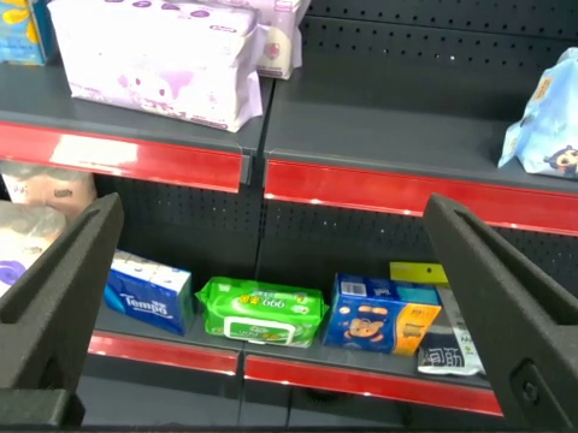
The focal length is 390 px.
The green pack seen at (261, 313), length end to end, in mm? 181 millimeters
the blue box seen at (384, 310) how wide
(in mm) 158 millimeters
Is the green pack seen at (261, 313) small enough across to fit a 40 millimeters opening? no
